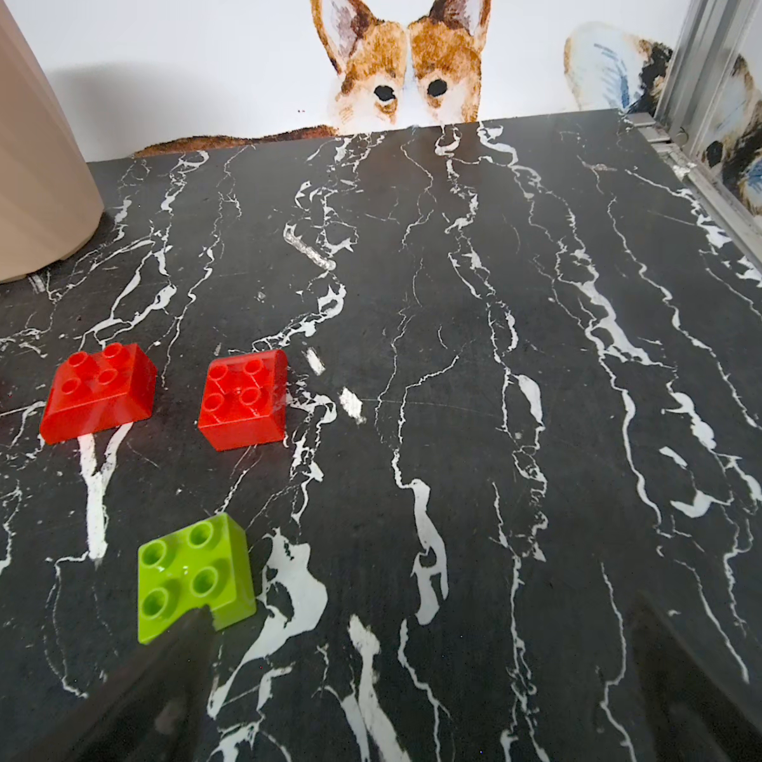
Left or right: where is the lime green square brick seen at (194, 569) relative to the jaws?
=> left
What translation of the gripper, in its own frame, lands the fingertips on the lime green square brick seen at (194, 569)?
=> left: 7.9 cm, down: 2.9 cm, forward: 4.1 cm
